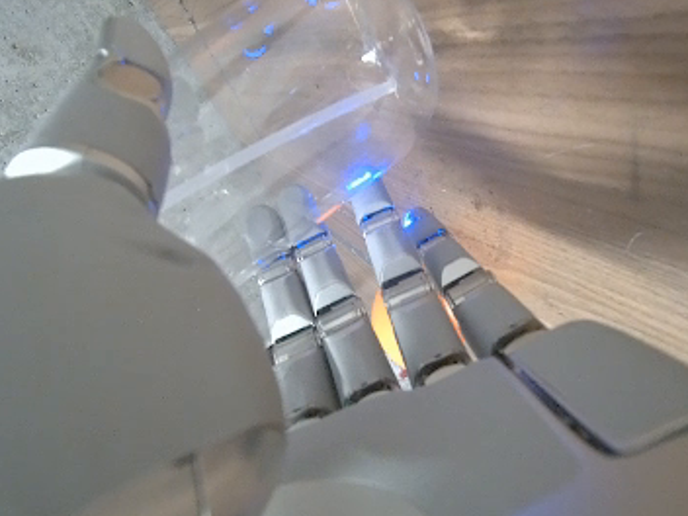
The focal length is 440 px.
**What's the z-distance of the point at (524, 239) from the camera (millimeters)? A rough figure will do. Say it as you would aloud.**
two hundred sixteen millimetres

**What's the z-distance of the point at (110, 12) from the camera (millimeters)? A rough figure will do. Say it as you would aloud.**
seven hundred eight millimetres

**The point at (604, 298) is less than 100 millimetres from camera, true?**
no

**Has the point at (638, 67) got more than 90 millimetres of space between it and the camera?**
yes

**Compute the depth difference, the point at (634, 165) minus the point at (663, 51). [millimeters] A rough figure will do. Say it as you would aloud.**
twenty-five millimetres

